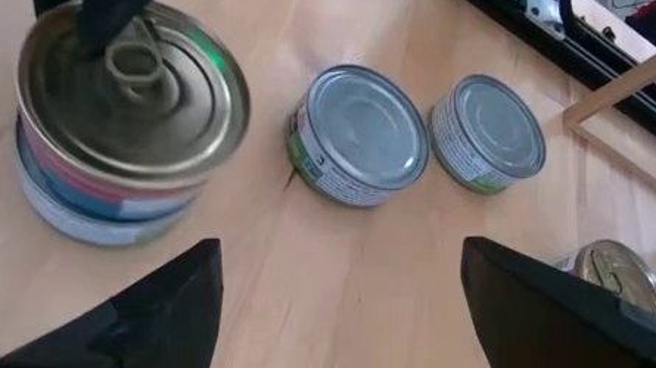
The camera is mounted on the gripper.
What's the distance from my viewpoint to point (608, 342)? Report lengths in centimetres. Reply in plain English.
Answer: The depth of point (608, 342) is 6.5 centimetres.
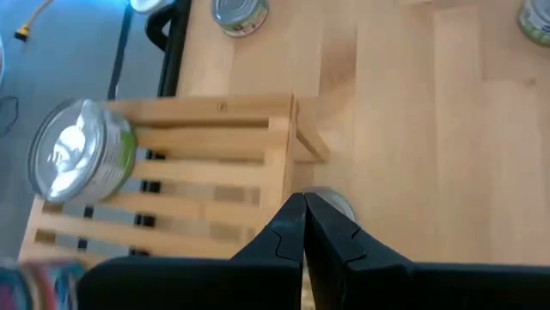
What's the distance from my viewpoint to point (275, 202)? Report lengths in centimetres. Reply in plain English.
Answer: The depth of point (275, 202) is 18.8 centimetres.
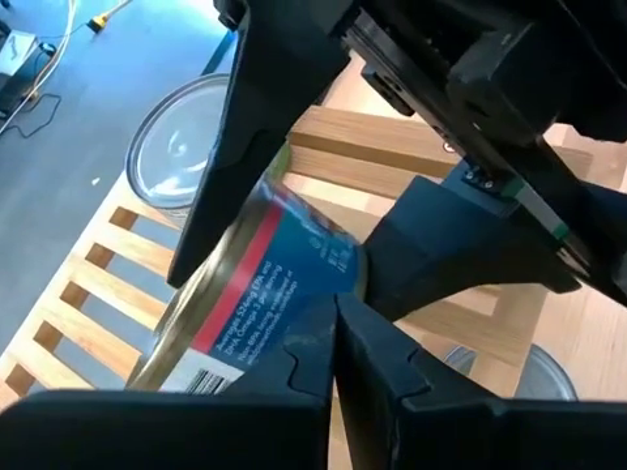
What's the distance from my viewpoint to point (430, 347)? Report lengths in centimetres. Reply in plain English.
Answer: The depth of point (430, 347) is 16.8 centimetres.
